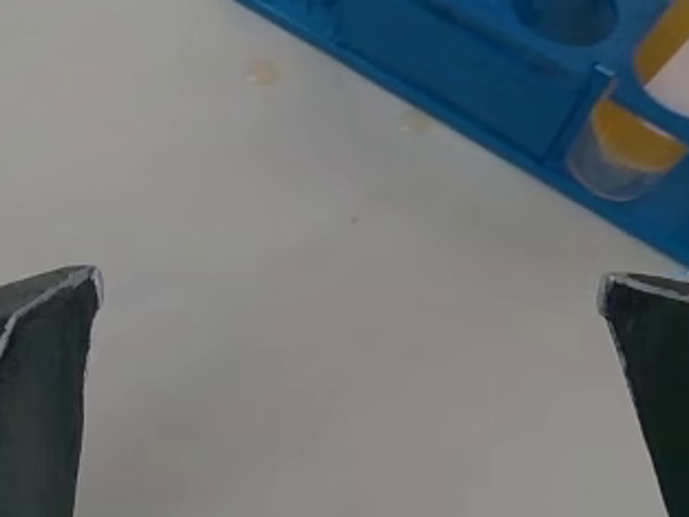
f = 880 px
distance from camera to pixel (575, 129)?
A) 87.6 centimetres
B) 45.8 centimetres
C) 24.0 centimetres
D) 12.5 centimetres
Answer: C) 24.0 centimetres
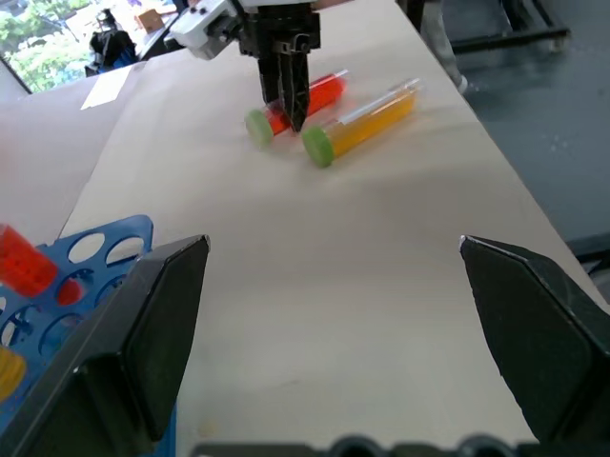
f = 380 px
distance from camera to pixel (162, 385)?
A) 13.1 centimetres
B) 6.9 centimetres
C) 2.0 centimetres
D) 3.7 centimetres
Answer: B) 6.9 centimetres
